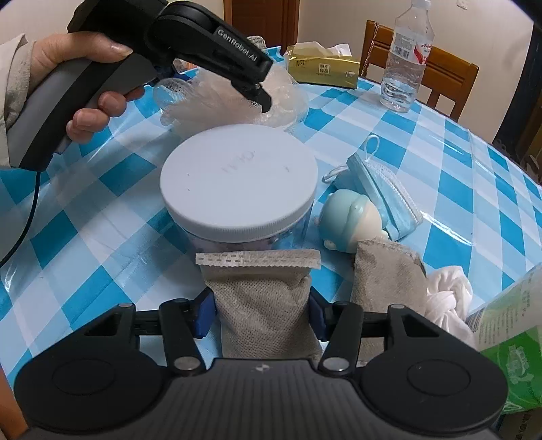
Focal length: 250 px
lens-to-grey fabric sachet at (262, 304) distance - 13.1 centimeters
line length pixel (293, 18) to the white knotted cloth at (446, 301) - 214.7 centimeters
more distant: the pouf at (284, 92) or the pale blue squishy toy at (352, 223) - the pouf
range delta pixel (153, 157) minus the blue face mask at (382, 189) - 6.7 centimeters
